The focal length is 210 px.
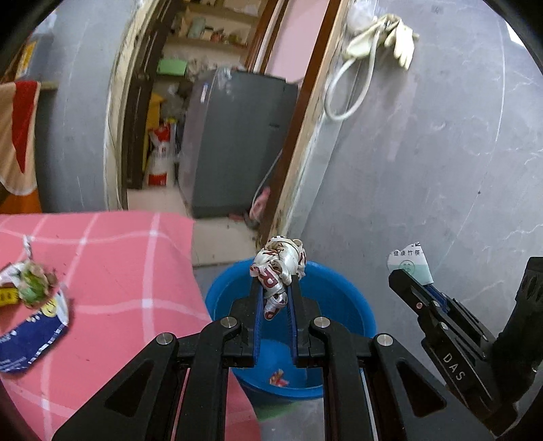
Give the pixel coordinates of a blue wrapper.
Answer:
[31,336]

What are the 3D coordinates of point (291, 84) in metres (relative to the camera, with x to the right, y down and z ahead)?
(0.100, -0.795, 0.946)

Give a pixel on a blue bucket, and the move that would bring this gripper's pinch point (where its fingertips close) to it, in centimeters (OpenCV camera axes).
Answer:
(353, 299), offset (14.5, 9.1, 20.9)

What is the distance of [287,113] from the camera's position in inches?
41.21

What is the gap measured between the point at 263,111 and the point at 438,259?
3.369 feet

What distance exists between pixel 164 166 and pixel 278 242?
4.986 feet

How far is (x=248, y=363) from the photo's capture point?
0.203ft

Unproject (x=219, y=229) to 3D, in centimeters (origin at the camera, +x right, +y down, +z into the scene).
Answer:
(-30.5, 0.3, 115.8)

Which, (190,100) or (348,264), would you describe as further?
(190,100)

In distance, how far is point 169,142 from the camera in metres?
1.28

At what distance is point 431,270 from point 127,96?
1061 millimetres

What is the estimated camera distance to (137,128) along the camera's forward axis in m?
1.04

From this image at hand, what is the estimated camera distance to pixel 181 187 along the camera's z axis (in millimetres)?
1327

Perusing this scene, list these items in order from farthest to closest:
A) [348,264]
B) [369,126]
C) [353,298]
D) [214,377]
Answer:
[348,264], [369,126], [353,298], [214,377]

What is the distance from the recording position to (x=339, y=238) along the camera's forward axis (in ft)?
2.69

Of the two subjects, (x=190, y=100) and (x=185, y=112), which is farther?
(x=185, y=112)

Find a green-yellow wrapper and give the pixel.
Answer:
[31, 282]

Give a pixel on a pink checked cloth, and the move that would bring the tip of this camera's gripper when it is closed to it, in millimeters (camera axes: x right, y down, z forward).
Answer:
[112,271], offset (-164, 9, 33)

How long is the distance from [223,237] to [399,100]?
3.402ft

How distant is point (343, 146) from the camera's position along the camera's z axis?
0.77m

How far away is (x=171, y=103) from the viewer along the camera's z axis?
1.19m
